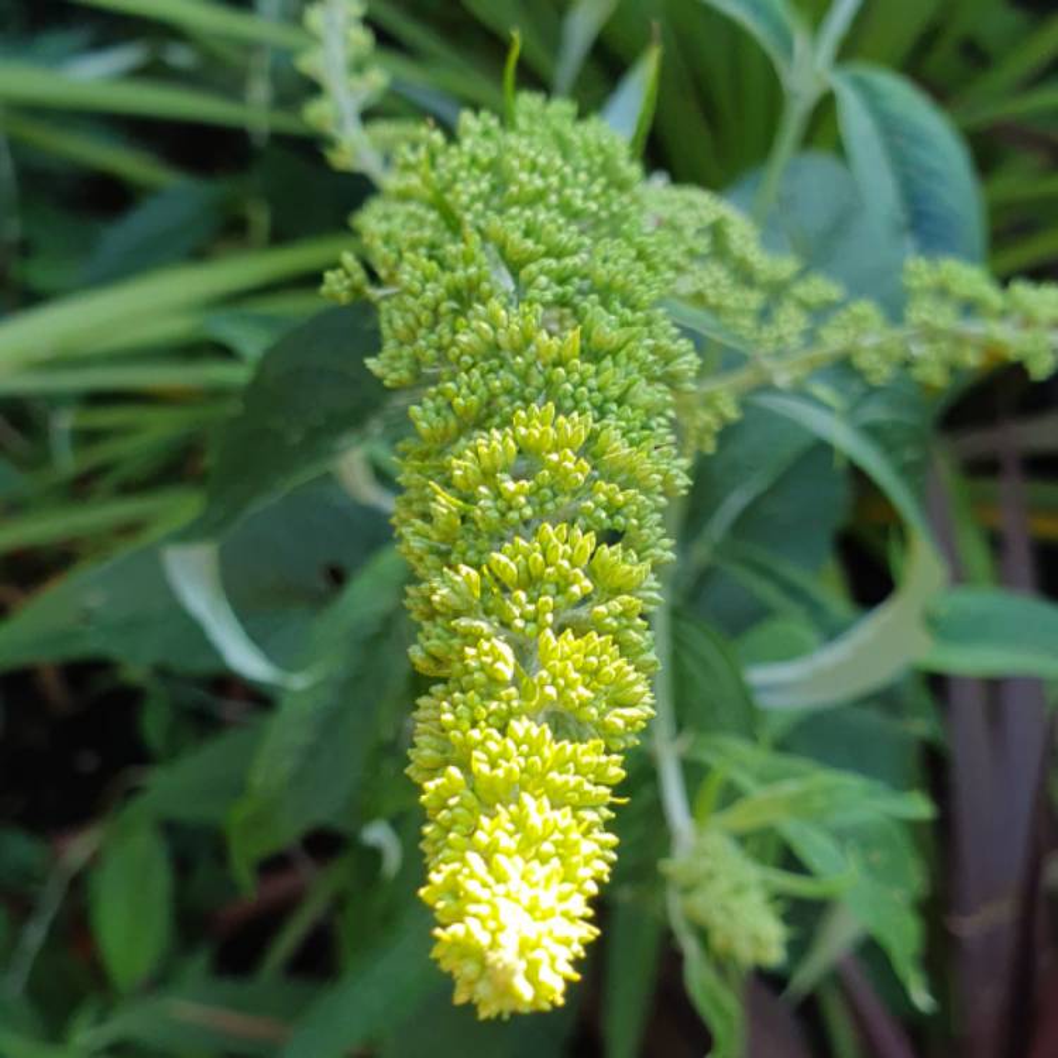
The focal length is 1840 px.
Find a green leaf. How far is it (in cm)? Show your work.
Position in the image: (325, 718)
Edges: (246, 879), (398, 557)
Size in the image = √((398 − 246)² + (879 − 557)²) = 356 px
Actual size ≈ 5.6 cm
Depth = focal length × actual size ÷ size in the image = 1840 × 5.6 ÷ 356 = 28.9 cm
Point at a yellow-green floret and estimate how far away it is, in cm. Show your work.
Position in the image: (526, 519)
Edges: (526, 103), (526, 1006)
Size in the image = 1006 − 103 = 903 px
Actual size ≈ 9.7 cm
Depth = focal length × actual size ÷ size in the image = 1840 × 9.7 ÷ 903 = 19.8 cm
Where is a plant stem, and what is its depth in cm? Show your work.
Position in the image: (667, 715)
Edges: (670, 507), (676, 854)
Size in the image = √((676 − 670)² + (854 − 507)²) = 347 px
Actual size ≈ 5.3 cm
Depth = focal length × actual size ÷ size in the image = 1840 × 5.3 ÷ 347 = 28.1 cm
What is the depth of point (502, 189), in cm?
22.7
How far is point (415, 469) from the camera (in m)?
0.208
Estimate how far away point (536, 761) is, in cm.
18.5
